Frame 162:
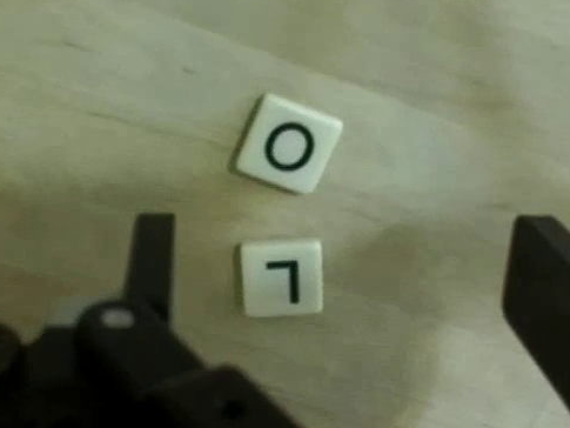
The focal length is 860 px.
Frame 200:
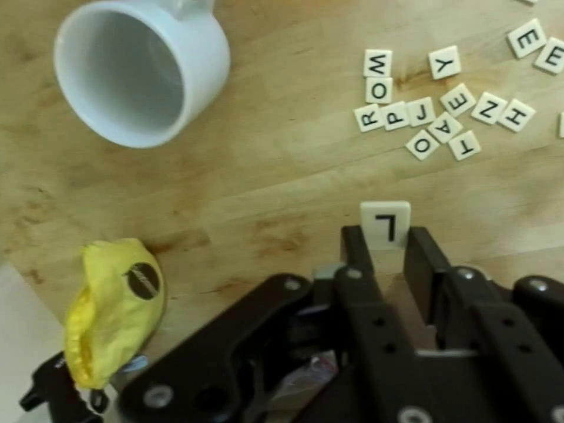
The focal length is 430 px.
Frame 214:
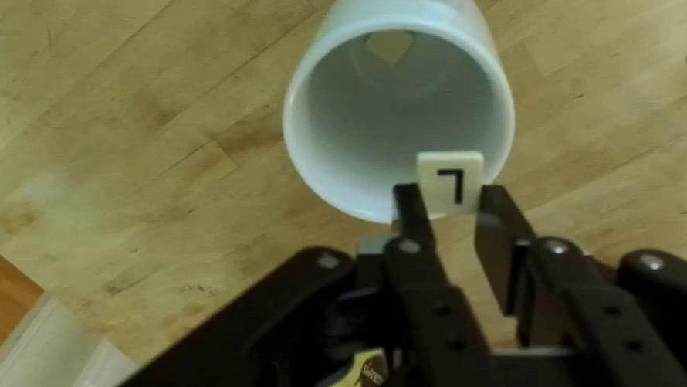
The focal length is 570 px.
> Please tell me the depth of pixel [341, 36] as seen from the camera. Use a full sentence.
Measured from the camera, pixel [341, 36] is 0.185 m away.
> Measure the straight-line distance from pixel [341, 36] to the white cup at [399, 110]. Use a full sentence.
The white cup at [399, 110] lies at a distance from pixel [341, 36] of about 0.104 m.
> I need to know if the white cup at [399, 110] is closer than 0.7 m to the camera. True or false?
True.
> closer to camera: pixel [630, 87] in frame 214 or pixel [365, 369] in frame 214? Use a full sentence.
Between pixel [630, 87] in frame 214 and pixel [365, 369] in frame 214, the one closer to the camera is pixel [630, 87] in frame 214.
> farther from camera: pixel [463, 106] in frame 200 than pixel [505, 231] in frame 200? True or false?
False.
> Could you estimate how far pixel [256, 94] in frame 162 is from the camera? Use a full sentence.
The distance from the camera to pixel [256, 94] in frame 162 comes out to 0.190 m.
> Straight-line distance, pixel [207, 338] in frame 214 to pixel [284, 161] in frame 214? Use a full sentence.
The distance of pixel [207, 338] in frame 214 from pixel [284, 161] in frame 214 is about 0.240 m.
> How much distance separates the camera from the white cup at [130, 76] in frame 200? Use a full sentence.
Along the camera's viewing axis, the white cup at [130, 76] in frame 200 is 0.318 m out.
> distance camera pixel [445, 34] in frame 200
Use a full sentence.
The distance from the camera to pixel [445, 34] in frame 200 comes out to 0.289 m.
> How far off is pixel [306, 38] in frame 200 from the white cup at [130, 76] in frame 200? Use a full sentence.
The distance separating the white cup at [130, 76] in frame 200 and pixel [306, 38] in frame 200 is roughly 0.130 m.
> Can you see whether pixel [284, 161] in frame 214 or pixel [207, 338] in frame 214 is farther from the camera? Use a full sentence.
Given pixel [284, 161] in frame 214 and pixel [207, 338] in frame 214, the farther one from the lens is pixel [284, 161] in frame 214.
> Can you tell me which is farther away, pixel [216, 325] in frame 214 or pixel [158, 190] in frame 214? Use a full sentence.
Of the two, pixel [216, 325] in frame 214 and pixel [158, 190] in frame 214, the farther is pixel [158, 190] in frame 214.
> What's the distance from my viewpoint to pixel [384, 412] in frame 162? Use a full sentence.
The camera depth at pixel [384, 412] in frame 162 is 0.227 m.
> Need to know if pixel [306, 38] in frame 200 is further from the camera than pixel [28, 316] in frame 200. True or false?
False.
